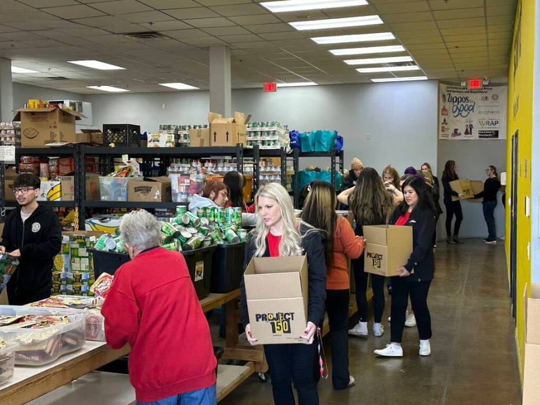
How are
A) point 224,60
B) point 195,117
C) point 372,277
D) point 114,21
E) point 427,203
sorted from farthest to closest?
point 195,117 > point 224,60 > point 114,21 > point 372,277 > point 427,203

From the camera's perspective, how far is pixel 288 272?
3.09 meters

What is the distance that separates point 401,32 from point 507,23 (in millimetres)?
1507

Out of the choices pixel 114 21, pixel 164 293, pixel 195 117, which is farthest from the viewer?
pixel 195 117

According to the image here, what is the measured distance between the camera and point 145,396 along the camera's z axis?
102 inches

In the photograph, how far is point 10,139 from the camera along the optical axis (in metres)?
7.29

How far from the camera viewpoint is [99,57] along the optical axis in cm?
1182

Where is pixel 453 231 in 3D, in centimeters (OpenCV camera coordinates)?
(412, 66, 1454)

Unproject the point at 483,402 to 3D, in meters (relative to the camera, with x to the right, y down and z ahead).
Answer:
(1.48, 1.39, 4.50)

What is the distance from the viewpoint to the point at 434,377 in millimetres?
5050

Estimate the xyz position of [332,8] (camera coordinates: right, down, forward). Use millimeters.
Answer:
(797, -2501, 8307)

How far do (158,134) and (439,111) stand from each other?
365 inches

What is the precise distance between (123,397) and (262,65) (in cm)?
1037

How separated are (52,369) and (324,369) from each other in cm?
157

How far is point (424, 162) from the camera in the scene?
14.4 meters

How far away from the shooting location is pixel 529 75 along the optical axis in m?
4.24

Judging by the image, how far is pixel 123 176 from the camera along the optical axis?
686 cm

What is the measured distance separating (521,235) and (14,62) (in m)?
10.5

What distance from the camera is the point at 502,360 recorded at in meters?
5.49

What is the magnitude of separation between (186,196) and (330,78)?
8.84 metres

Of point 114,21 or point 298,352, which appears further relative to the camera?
point 114,21

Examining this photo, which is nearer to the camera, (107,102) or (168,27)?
(168,27)

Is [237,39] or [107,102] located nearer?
[237,39]
